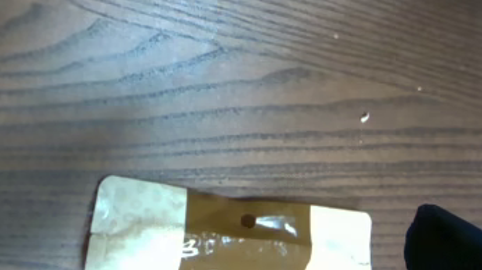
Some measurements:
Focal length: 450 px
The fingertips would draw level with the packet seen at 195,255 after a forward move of 8 cm.
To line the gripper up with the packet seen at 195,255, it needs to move 1 cm right.
